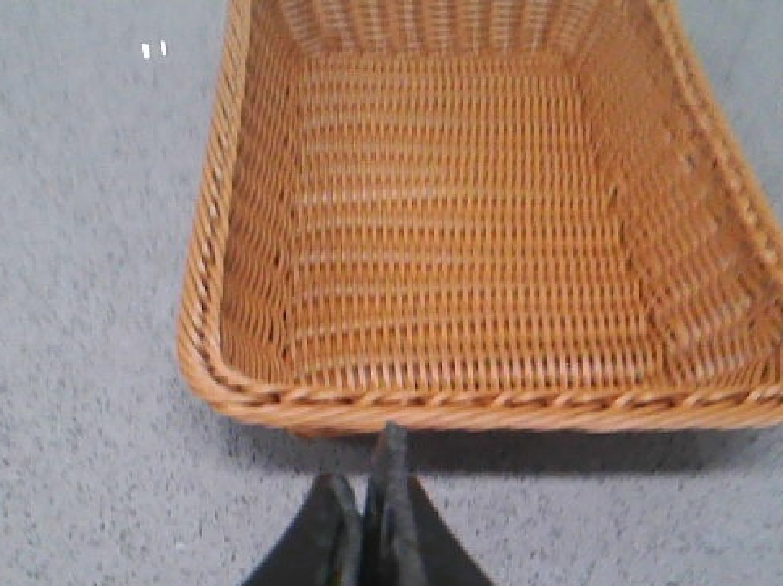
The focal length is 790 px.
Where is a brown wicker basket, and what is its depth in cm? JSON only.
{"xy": [481, 213], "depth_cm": 40.9}
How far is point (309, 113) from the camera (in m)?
0.460
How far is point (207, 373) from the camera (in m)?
0.277
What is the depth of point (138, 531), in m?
0.312
